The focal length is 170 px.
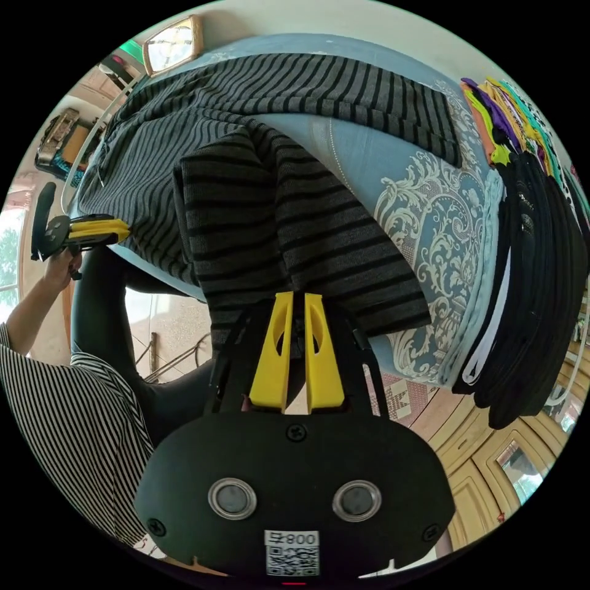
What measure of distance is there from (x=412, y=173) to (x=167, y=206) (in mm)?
401

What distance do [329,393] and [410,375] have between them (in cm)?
27.3

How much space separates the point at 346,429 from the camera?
0.045 metres

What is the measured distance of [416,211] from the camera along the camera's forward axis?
0.196m

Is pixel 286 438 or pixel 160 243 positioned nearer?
pixel 286 438

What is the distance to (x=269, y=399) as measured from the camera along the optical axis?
0.059 metres

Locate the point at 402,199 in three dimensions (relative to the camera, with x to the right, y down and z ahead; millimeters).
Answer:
(150, -144, 196)

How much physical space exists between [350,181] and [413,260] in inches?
5.49

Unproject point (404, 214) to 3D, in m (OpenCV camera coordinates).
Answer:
(0.150, -0.121, 0.199)

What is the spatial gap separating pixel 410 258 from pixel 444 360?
0.592 ft

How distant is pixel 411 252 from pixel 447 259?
0.230 ft

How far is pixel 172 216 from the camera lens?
8.63 inches

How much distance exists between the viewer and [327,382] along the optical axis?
66mm

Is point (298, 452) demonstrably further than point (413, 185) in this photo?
No

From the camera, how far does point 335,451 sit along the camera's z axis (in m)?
0.039

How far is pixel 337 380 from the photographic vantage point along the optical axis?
6.6 cm

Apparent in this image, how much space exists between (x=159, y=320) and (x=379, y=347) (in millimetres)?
1236

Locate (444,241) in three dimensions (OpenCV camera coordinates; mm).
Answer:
(222, -89, 196)

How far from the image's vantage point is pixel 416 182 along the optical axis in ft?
0.620

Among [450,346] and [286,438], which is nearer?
[286,438]

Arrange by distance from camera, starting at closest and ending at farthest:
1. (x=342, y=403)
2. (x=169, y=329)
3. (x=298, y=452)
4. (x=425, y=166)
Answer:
(x=298, y=452)
(x=342, y=403)
(x=425, y=166)
(x=169, y=329)

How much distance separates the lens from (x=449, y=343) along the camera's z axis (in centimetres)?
21.4

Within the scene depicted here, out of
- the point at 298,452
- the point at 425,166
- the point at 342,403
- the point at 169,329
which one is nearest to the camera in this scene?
the point at 298,452
